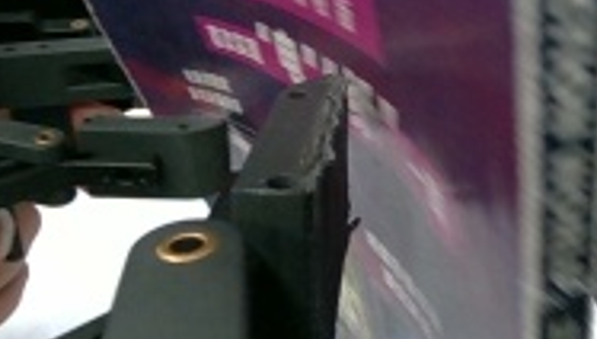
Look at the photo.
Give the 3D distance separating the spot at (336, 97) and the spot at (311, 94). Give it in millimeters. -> 6 mm.
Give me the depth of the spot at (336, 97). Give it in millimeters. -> 107 mm.
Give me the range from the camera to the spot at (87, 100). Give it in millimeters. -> 252 mm.
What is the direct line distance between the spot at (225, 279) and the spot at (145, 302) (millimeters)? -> 7 mm.
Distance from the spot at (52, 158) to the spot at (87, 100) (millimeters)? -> 64 mm.
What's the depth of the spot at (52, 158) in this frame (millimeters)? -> 192 mm.
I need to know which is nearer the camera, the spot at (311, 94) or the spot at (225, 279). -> The spot at (225, 279).
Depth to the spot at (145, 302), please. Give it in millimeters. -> 68 mm.
